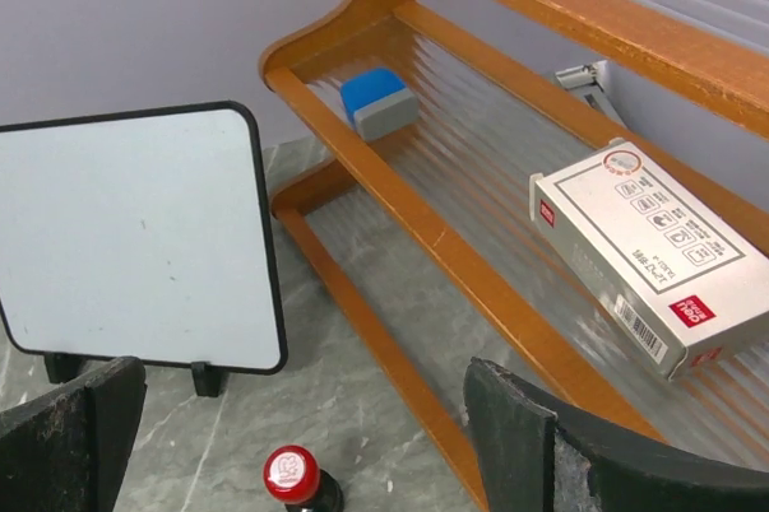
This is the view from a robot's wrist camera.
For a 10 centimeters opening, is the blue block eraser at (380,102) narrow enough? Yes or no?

Yes.

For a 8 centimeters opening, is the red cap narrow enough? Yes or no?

Yes.

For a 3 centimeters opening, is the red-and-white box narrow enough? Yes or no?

No.

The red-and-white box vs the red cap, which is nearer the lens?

The red-and-white box.

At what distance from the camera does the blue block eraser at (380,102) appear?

37.6 centimeters.

